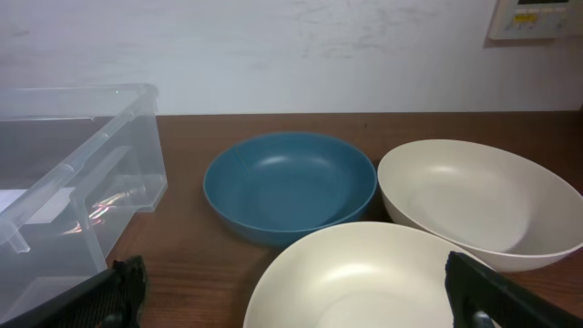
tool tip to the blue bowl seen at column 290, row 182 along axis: 29.0 cm.
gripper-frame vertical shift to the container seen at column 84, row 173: 4.4 cm down.
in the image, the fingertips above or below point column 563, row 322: Above.
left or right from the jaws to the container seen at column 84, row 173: Left.
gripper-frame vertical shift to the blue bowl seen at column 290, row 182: 12.4 cm down.
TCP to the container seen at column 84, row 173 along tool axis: 15.6 cm.
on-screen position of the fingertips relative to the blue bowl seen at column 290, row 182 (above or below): Below.
